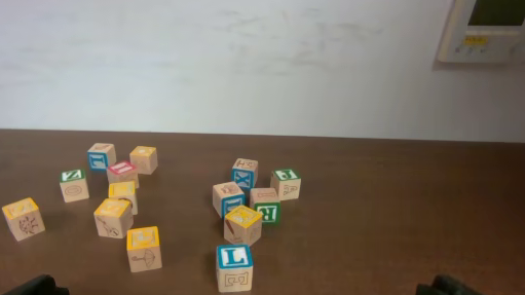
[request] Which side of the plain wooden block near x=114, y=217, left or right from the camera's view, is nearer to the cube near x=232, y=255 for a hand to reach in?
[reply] Right
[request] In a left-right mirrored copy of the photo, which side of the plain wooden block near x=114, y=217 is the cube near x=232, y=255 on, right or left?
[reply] Left
